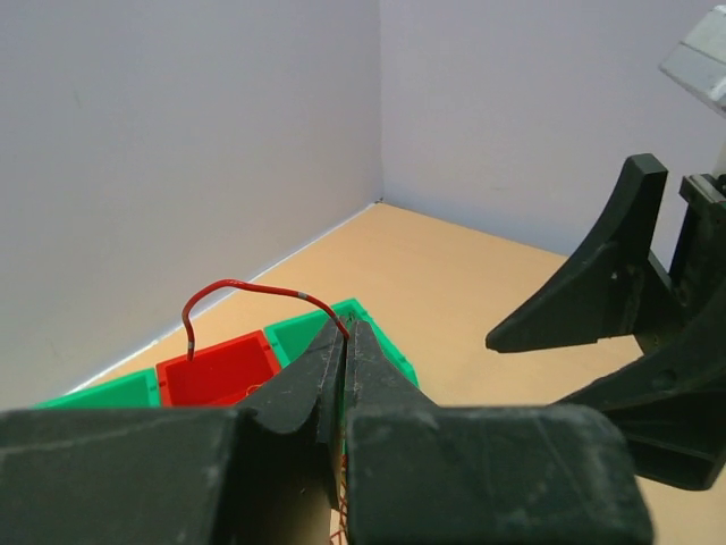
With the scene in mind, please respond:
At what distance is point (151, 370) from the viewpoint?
1.538 ft

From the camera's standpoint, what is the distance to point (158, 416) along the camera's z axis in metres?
0.03

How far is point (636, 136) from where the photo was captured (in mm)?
634

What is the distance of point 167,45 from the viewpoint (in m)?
0.51

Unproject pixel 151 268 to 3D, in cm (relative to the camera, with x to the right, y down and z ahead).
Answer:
(-28.9, -1.4, 59.3)

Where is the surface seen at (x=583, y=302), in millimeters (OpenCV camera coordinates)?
(109, 12, 222)

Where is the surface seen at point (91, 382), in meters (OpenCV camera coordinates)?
(-0.357, 0.134, 0.571)

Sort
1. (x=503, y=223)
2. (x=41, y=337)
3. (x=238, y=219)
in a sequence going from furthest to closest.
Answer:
1. (x=503, y=223)
2. (x=238, y=219)
3. (x=41, y=337)

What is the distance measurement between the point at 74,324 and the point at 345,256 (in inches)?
16.48

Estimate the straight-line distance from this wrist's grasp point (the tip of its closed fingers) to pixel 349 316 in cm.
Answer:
39.5

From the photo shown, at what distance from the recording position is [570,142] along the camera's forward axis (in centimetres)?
69.3

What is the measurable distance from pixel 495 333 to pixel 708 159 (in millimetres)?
563

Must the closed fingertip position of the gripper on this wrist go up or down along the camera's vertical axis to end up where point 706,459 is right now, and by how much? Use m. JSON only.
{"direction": "down", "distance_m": 0.054}

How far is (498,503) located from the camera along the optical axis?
0.096ft

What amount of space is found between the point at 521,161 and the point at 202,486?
804 mm

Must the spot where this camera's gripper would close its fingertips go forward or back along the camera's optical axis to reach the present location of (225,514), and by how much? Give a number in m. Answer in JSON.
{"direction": "back", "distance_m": 0.114}

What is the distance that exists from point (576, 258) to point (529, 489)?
0.690 feet

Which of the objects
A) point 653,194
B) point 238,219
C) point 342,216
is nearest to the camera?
point 653,194

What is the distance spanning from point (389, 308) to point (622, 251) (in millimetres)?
470

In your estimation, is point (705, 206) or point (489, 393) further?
point (489, 393)

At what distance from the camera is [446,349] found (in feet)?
1.93

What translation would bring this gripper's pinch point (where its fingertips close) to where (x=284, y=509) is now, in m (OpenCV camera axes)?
(-0.004, 0.013, -0.094)

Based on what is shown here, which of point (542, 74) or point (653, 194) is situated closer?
point (653, 194)

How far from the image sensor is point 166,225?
589 mm

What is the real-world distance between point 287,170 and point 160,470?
734 millimetres

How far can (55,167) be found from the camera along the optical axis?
0.46 meters

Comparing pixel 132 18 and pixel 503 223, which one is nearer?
pixel 132 18
